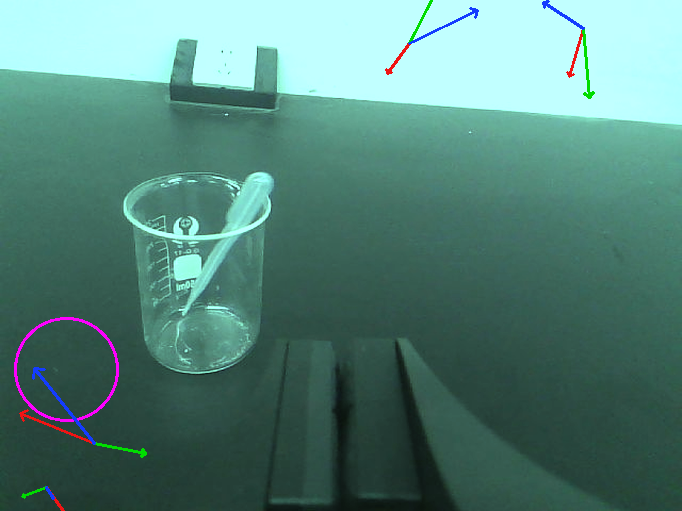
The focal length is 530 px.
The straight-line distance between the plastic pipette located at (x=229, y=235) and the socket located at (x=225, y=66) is 56.1 cm.
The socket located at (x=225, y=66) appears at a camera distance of 75.0 cm.
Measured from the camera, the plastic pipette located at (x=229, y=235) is 25.7 cm away.
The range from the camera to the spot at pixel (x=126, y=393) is 28.5 cm.
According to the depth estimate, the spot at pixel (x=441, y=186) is 57.0 cm from the camera.
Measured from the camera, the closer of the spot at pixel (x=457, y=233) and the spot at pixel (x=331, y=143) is the spot at pixel (x=457, y=233).
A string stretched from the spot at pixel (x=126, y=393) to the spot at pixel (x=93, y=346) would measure 4.6 cm.
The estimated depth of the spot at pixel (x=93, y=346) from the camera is 31.3 cm.
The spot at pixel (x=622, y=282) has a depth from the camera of 43.7 cm.
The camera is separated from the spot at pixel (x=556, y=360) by 34.5 cm.
